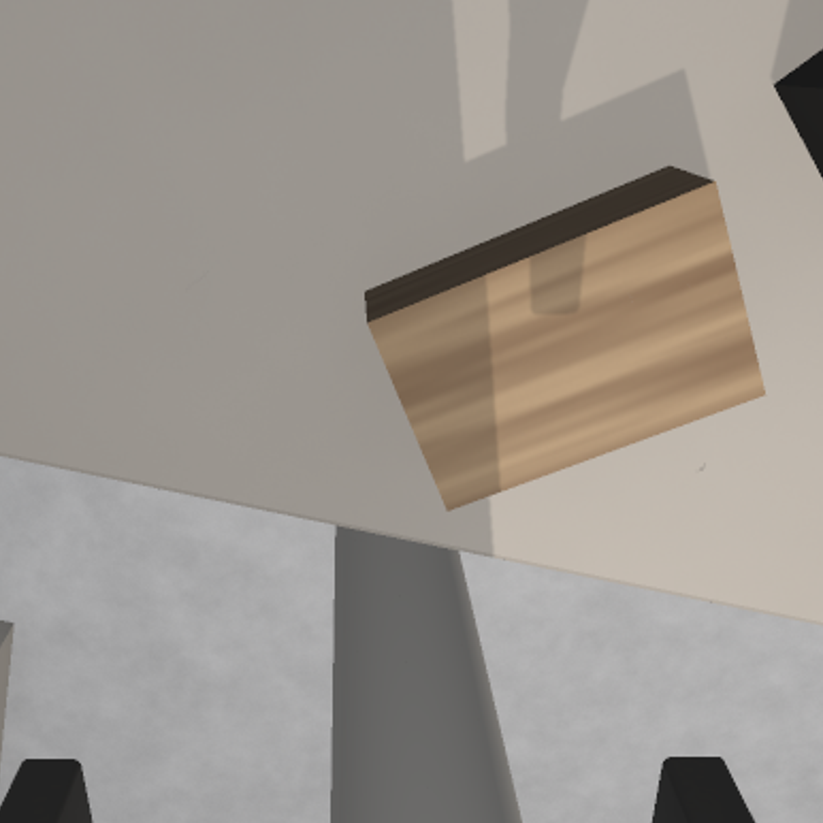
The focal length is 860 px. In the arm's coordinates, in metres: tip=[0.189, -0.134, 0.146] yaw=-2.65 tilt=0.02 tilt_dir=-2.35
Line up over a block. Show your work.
Block: pixel (570, 335)
Spot straight below the gripper: (358, 472)
Offset right in the picture ≈ 0.035 m
Offset up in the picture ≈ 0.036 m
Picture right, in the arm's axes = (cos(yaw), sin(yaw)) = (cos(-2.65), sin(-2.65)) = (-0.882, -0.472)
Picture up, in the arm's axes = (-sin(yaw), cos(yaw)) = (0.472, -0.882)
Move = offset right × picture right + offset up × picture up = 0.035 × (-0.882, -0.472) + 0.036 × (0.472, -0.882) = (-0.014, -0.048) m
New position = tip + move = (0.189, -0.134) + (-0.014, -0.048) = (0.175, -0.182) m
Length of the move = √((-0.014)² + (-0.048)²) = 0.050 m
Already lined up (within 0.02 m)? 0.050 ≥ 0.02, so no
